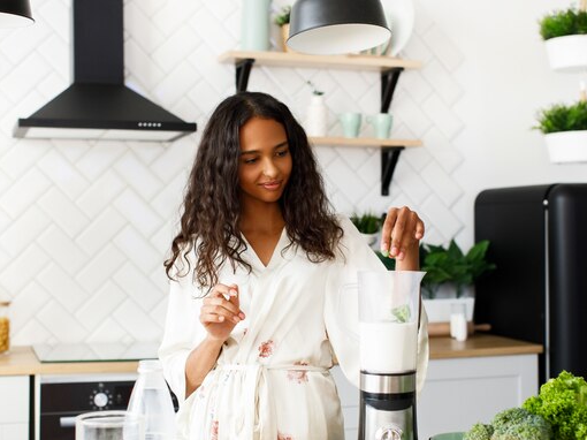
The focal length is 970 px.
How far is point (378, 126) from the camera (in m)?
3.996
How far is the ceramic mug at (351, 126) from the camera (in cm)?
394.5
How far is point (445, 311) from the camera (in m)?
4.012
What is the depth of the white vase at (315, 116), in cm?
390.0
